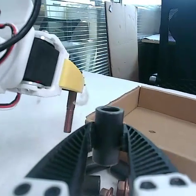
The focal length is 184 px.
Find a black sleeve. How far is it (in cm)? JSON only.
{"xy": [107, 136], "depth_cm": 12.2}
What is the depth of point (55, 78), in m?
0.16
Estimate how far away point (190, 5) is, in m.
0.59
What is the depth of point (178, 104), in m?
0.32
